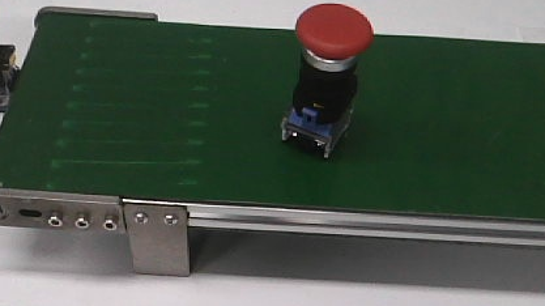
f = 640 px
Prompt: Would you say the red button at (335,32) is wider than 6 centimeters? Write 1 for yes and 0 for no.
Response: 0

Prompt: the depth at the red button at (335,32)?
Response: Roughly 312 millimeters.

